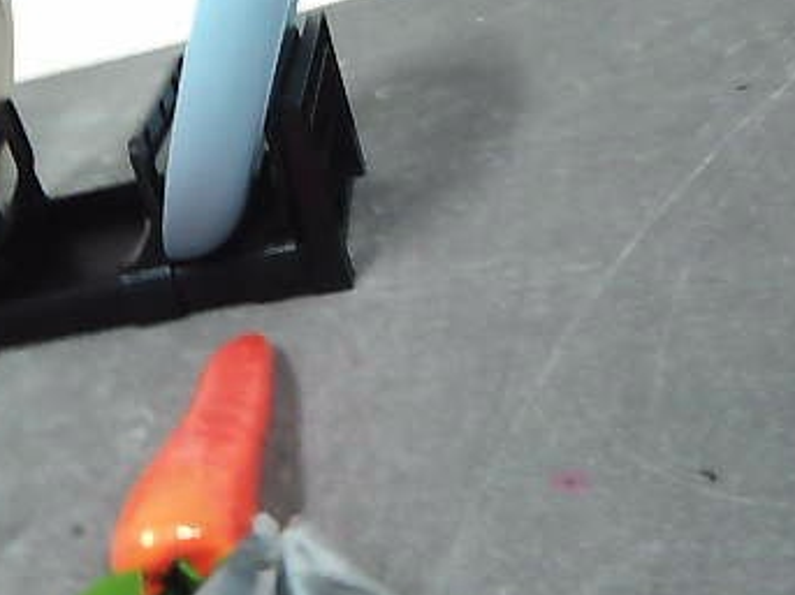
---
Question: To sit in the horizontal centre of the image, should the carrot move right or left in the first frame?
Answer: right

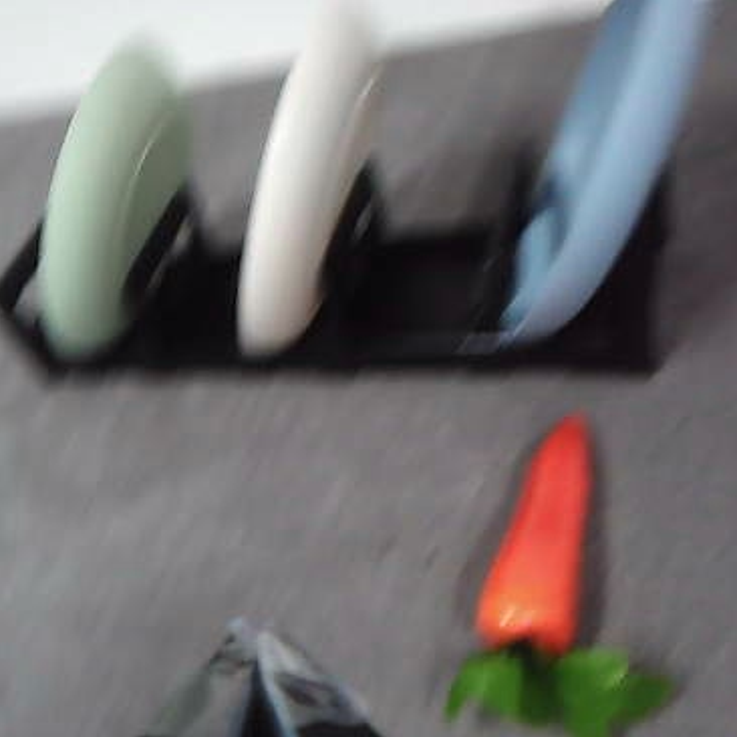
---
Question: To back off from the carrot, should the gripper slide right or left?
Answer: left

